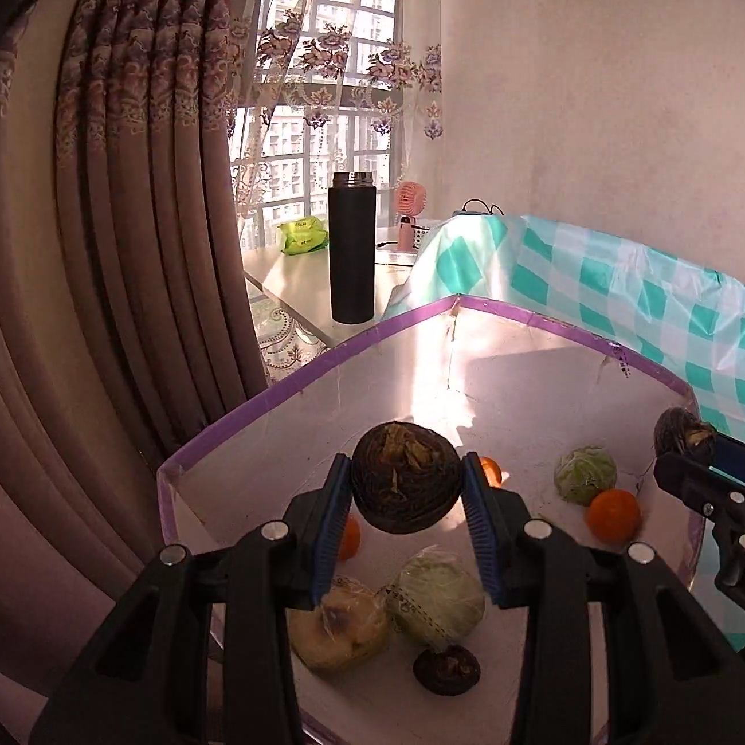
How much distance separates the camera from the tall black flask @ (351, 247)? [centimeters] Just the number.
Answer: 44.8
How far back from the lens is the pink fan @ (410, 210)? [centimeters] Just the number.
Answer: 79.3
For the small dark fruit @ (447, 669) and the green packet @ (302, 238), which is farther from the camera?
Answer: green packet
